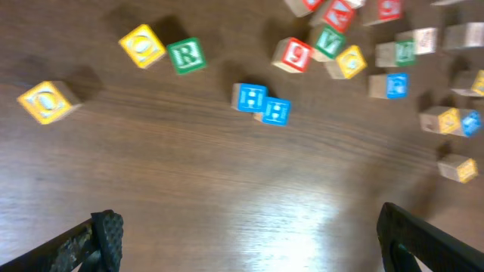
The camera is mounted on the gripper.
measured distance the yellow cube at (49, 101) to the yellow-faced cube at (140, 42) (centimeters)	10
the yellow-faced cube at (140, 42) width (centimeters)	3
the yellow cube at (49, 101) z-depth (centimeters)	23
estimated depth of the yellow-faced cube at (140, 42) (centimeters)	24
